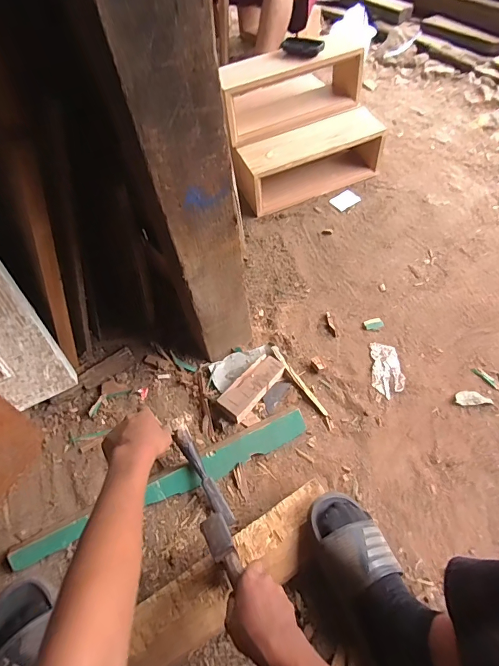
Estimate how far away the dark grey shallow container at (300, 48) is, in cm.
101.9
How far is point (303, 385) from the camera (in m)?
0.82
